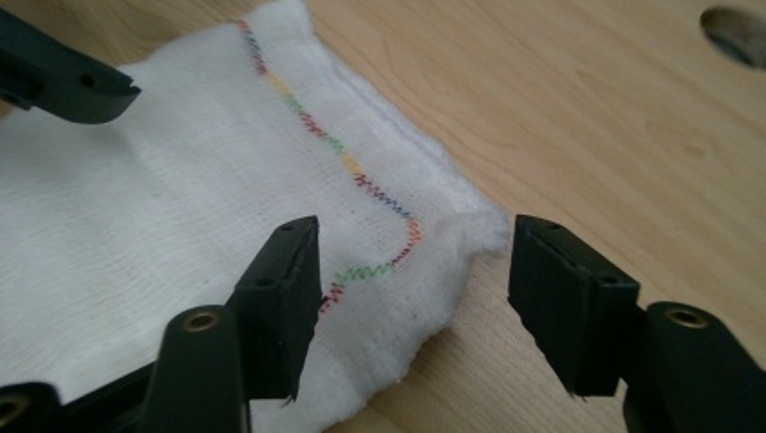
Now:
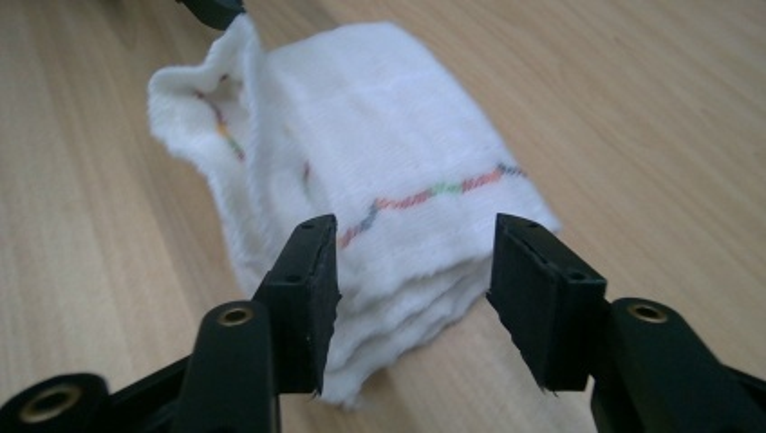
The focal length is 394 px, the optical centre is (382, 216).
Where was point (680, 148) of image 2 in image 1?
[553, 140]
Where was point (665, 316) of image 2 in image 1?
on the gripper
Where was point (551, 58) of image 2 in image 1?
[373, 35]
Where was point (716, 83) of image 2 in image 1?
[593, 30]
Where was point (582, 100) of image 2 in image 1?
[417, 93]
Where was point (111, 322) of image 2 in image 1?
out of view
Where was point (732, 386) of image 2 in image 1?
on the gripper
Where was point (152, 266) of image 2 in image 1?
out of view
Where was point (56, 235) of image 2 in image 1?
out of view
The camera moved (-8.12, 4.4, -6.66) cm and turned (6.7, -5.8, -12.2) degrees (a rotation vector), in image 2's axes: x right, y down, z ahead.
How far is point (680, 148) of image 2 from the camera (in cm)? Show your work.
Match in image 1: (553, 140)
Lens distortion: small
With the camera's turn undone = (553, 140) rotated by (-6.7, 5.8, 12.2) degrees = (608, 227)
Parallax in y = 227 - 148 = 79 px
Pixels from centre = 227 - 216 = 11 px
Depth = (focal length · move down - pixels from centre · move ahead) / parallax = (394 · 4.4 - 11 · (-6.66)) / 79 = (1733.6 - (-73.26)) / 79 = 1806.86 / 79 = 22.9 cm
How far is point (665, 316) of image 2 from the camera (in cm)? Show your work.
Match in image 1: it moves with the camera, so can't triangulate
Depth by eye ≈ 6.5 cm
